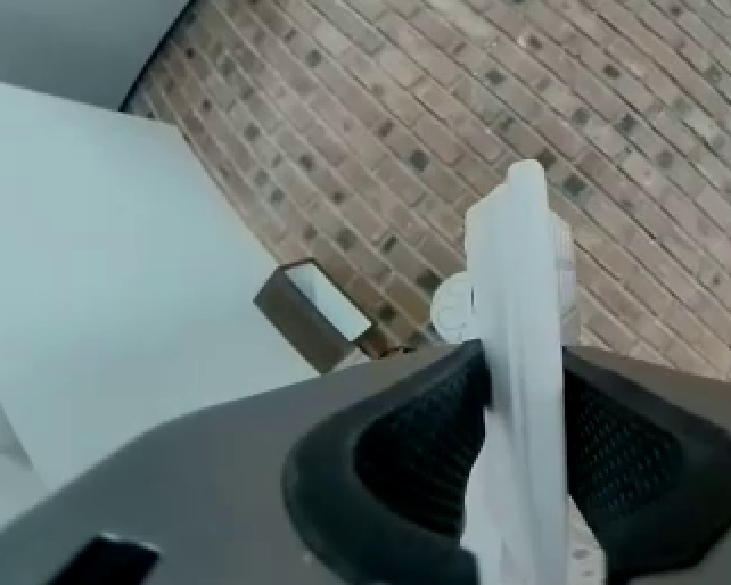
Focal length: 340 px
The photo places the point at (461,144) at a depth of 63 centimetres.
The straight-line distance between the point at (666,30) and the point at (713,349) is 74 centimetres.
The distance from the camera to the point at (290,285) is 68 centimetres.
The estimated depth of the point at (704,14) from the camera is 32 centimetres.
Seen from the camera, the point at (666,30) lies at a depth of 37 centimetres.
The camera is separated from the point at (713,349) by 53 centimetres.
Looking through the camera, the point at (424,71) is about 62 centimetres away.
